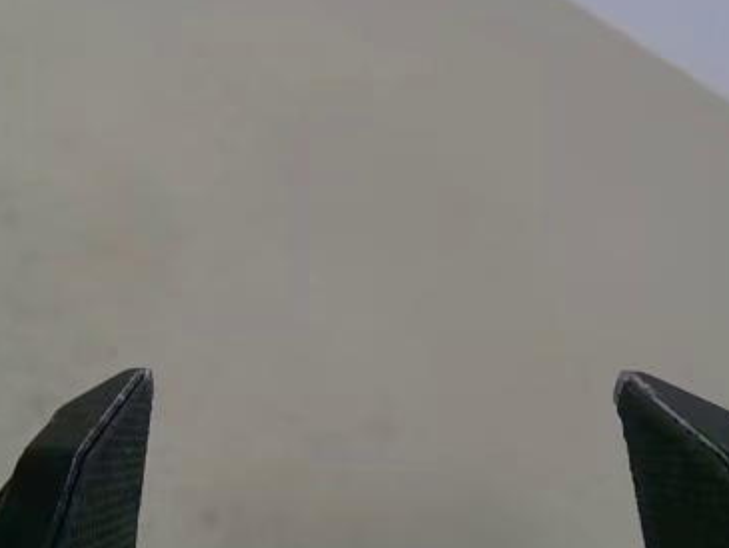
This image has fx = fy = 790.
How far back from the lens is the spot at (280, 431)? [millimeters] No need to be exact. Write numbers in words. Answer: Two hundred sixteen millimetres
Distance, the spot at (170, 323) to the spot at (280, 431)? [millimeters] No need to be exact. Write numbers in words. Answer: Forty-seven millimetres
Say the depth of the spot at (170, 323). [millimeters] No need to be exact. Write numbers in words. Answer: Two hundred thirty-one millimetres
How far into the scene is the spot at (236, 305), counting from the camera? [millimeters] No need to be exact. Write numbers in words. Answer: Two hundred forty-five millimetres
